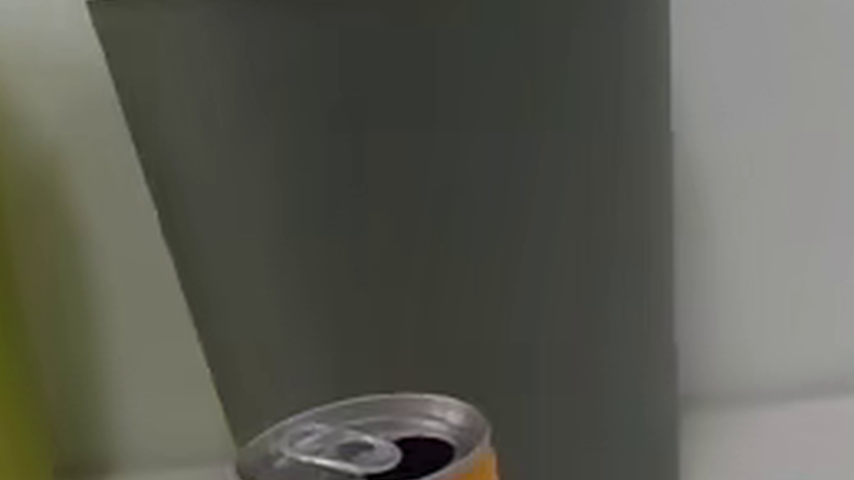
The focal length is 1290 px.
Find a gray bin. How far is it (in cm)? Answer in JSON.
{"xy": [487, 162], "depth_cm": 37.9}
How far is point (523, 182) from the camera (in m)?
0.385
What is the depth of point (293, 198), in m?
0.386
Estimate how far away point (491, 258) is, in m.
0.391
